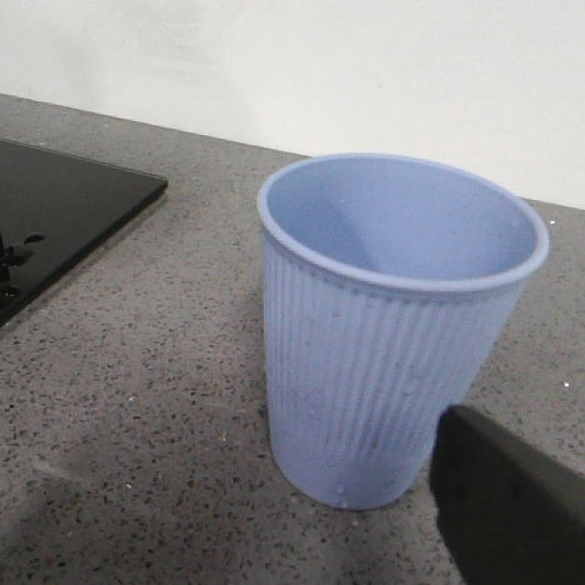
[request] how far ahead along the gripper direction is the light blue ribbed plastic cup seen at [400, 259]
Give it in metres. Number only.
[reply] 0.114
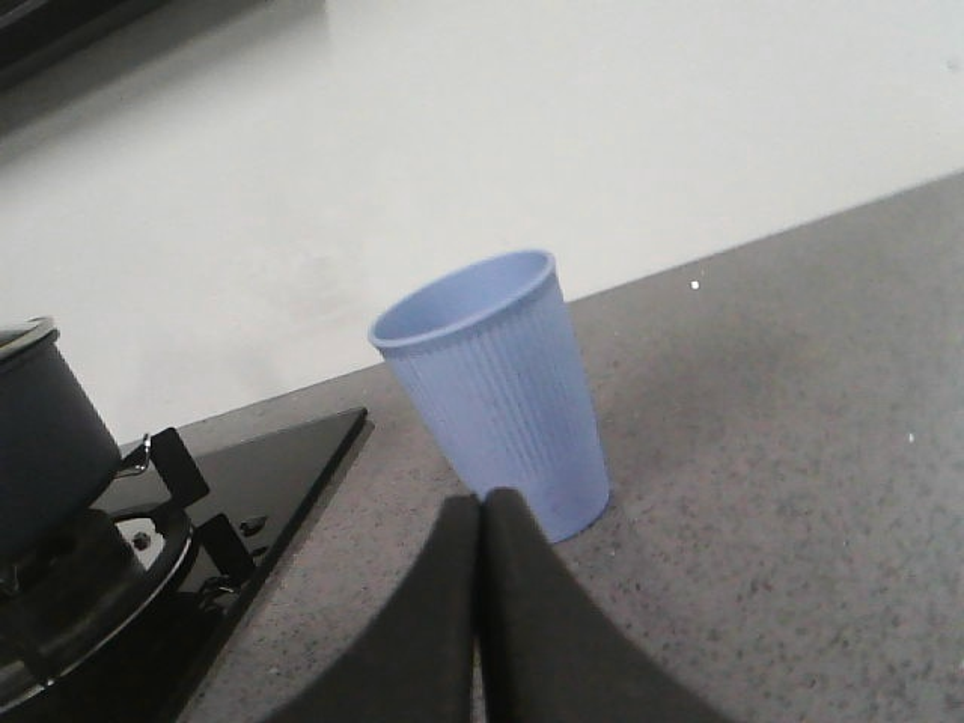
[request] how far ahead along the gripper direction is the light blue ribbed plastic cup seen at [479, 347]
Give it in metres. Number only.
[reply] 0.144
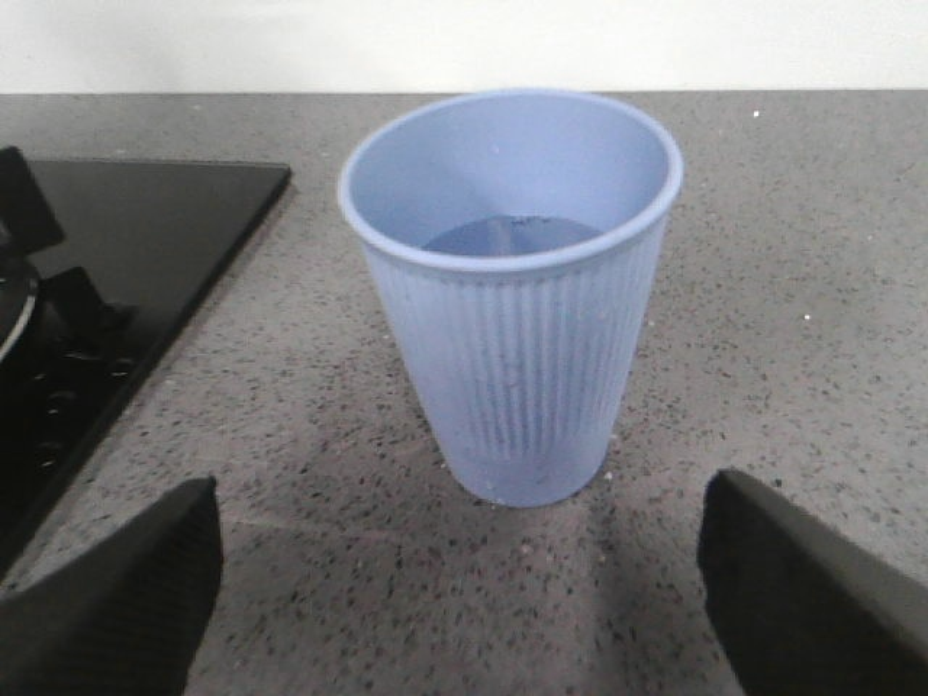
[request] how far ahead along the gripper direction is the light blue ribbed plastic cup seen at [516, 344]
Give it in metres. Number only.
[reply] 0.046
